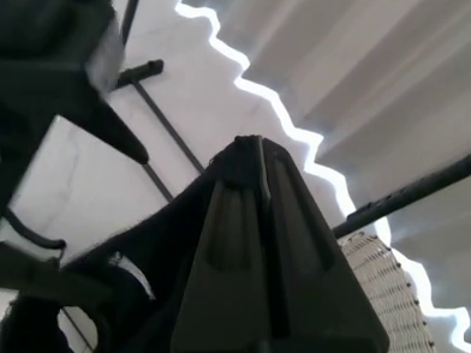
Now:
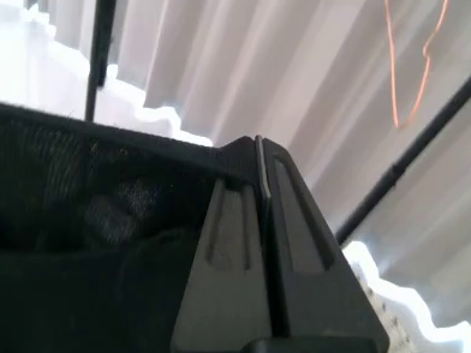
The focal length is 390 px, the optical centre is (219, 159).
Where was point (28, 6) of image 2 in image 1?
out of view
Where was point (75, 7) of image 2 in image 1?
out of view
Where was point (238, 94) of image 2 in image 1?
[302, 15]
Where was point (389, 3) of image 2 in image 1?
out of view
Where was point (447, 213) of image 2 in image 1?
out of view
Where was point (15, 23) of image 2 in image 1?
out of view
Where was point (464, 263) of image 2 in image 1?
out of view
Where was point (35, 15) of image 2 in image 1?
out of view
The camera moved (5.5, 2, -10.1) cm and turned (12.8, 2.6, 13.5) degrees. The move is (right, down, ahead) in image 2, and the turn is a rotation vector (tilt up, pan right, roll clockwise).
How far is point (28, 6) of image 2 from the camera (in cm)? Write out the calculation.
Match in image 1: out of view, so can't triangulate
Depth by eye ≈ 191.0 cm
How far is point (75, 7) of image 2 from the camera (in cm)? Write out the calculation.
Match in image 1: out of view, so can't triangulate
Depth by eye ≈ 167.1 cm
